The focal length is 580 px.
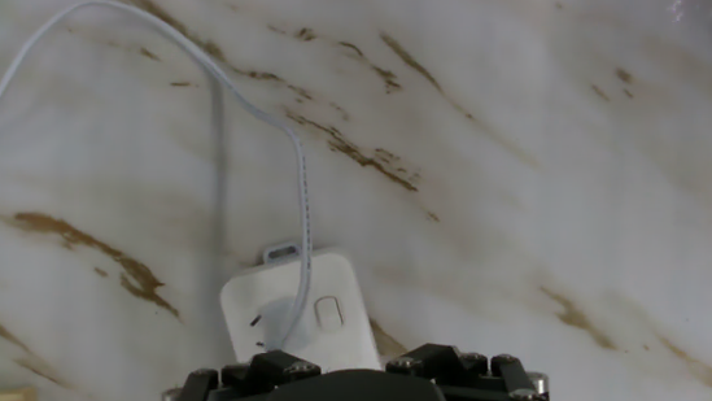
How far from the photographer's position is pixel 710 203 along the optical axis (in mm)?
344

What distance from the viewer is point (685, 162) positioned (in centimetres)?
34.3

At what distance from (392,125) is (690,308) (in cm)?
20.7

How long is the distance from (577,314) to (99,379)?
287mm

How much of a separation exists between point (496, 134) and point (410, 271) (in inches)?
3.74

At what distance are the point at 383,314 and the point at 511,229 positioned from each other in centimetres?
9.1

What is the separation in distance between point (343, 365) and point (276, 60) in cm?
18.0

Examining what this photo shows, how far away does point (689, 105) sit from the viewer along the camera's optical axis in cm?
34.1

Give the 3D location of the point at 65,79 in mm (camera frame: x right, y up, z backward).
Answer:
(-167, 69, -339)

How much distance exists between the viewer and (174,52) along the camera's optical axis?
33.8cm

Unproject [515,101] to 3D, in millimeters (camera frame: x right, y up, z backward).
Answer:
(93, 57, -341)

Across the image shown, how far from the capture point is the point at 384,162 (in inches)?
13.49

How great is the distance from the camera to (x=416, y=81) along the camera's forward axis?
0.340 m

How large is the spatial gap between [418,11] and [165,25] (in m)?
0.145

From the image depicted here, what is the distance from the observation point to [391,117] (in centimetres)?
34.1

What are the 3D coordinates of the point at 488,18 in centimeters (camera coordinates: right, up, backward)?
(7.6, 10.5, -33.8)

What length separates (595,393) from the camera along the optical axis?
350 millimetres

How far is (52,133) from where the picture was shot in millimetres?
341
